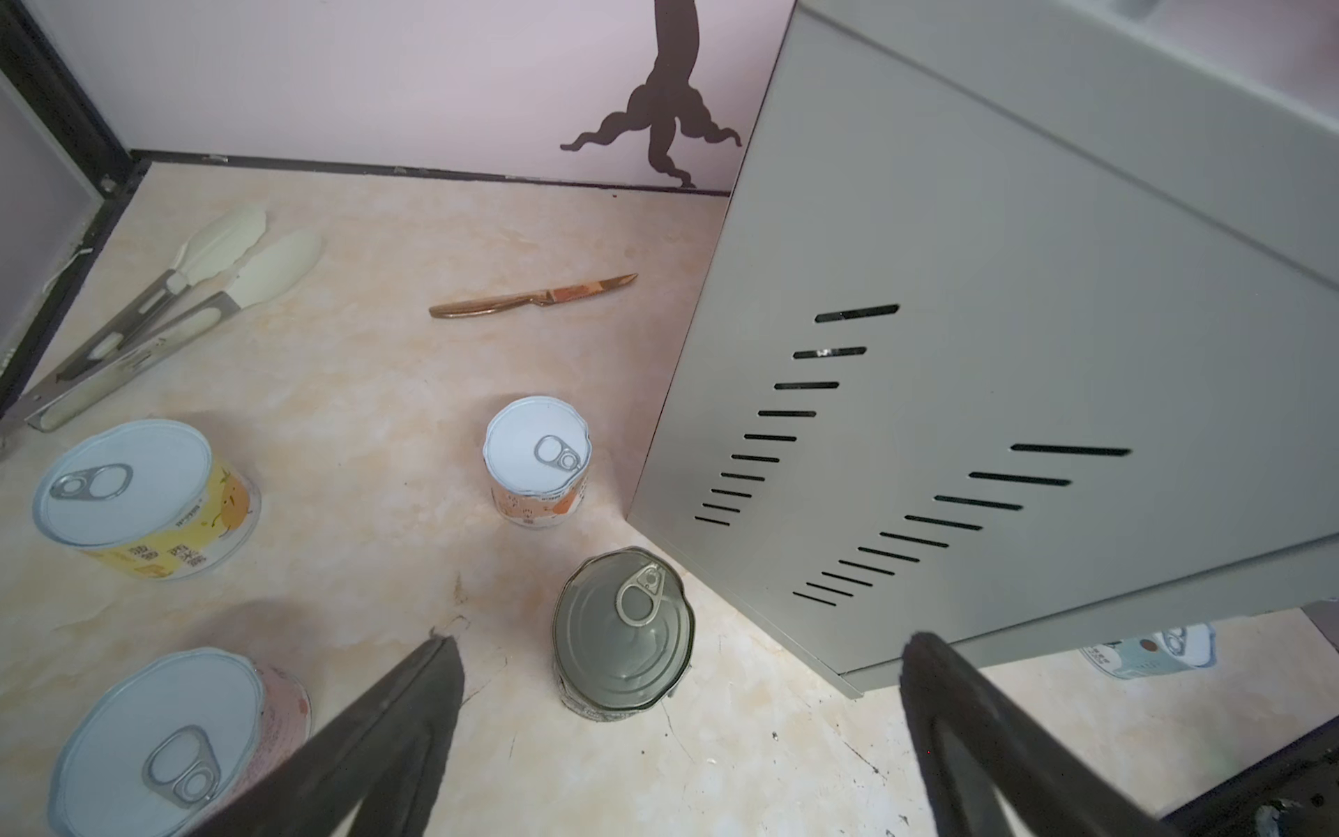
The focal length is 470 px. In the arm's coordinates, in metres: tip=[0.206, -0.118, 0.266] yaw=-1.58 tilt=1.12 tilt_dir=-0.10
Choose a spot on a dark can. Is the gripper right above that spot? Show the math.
Dark can: pixel (623, 637)
Where the gripper would land: (594, 742)
Offset right in the image ≈ 0.005 m
Offset up in the image ≈ 0.036 m
Image right, in the arm's axes = (cos(yaw), sin(yaw)) = (cos(-1.58), sin(-1.58)) = (-0.009, -1.000)
Image up, in the arm's axes = (-sin(yaw), cos(yaw)) = (1.000, -0.009)
Move = offset right × image right + offset up × image up = 0.005 × (-0.009, -1.000) + 0.036 × (1.000, -0.009) = (0.036, -0.005) m
Goal = tip + move = (0.206, -0.118) + (0.036, -0.005) = (0.242, -0.123) m
Distance to move = √(0.036² + (-0.005)²) = 0.036 m
Lined up (within 0.02 m)? 0.036 ≥ 0.02, so no
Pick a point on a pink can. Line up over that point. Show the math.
Pink can: pixel (182, 740)
Where the gripper would land: (594, 742)
Offset right in the image ≈ -0.192 m
Offset up in the image ≈ -0.002 m
Image right, in the arm's axes = (cos(yaw), sin(yaw)) = (cos(-1.58), sin(-1.58)) = (-0.009, -1.000)
Image up, in the arm's axes = (-sin(yaw), cos(yaw)) = (1.000, -0.009)
Move = offset right × image right + offset up × image up = -0.192 × (-0.009, -1.000) + (-0.002) × (1.000, -0.009) = (0.000, 0.192) m
Goal = tip + move = (0.206, -0.118) + (0.000, 0.192) = (0.206, 0.074) m
Distance to move = √(0.000² + 0.192²) = 0.192 m
Lined up to begin with (within 0.02 m)? 0.192 ≥ 0.02, so no
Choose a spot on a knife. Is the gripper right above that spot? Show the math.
Knife: pixel (532, 298)
Where the gripper would land: (594, 742)
Offset right in the image ≈ -0.097 m
Offset up in the image ≈ 0.350 m
Image right, in the arm's axes = (cos(yaw), sin(yaw)) = (cos(-1.58), sin(-1.58)) = (-0.009, -1.000)
Image up, in the arm's axes = (-sin(yaw), cos(yaw)) = (1.000, -0.009)
Move = offset right × image right + offset up × image up = -0.097 × (-0.009, -1.000) + 0.350 × (1.000, -0.009) = (0.351, 0.094) m
Goal = tip + move = (0.206, -0.118) + (0.351, 0.094) = (0.557, -0.024) m
Distance to move = √(0.351² + 0.094²) = 0.363 m
Lined up (within 0.02 m)? 0.363 ≥ 0.02, so no
